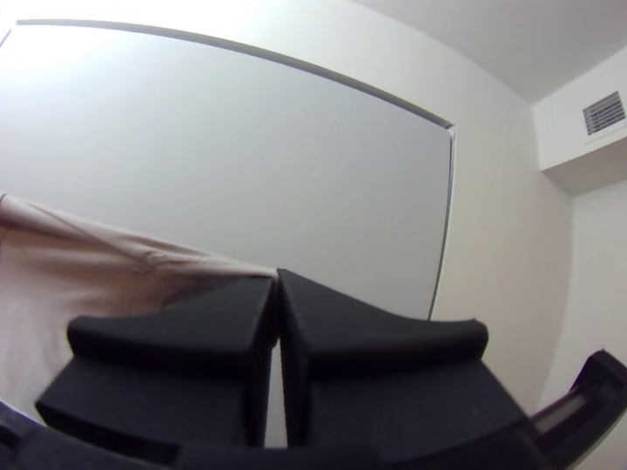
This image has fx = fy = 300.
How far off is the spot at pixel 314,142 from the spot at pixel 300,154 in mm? 24 mm
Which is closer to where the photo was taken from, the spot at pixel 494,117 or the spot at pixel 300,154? the spot at pixel 300,154
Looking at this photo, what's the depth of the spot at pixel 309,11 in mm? 335 mm
